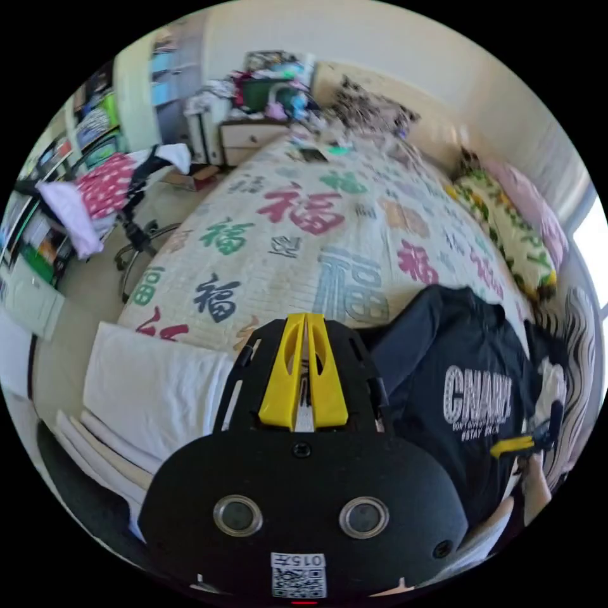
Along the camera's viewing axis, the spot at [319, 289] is 36.7 centimeters out.
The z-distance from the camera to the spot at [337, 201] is 52.6 centimeters.
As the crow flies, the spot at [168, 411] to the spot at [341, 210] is 64.7 centimeters.
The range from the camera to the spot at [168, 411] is 20.0 centimeters.
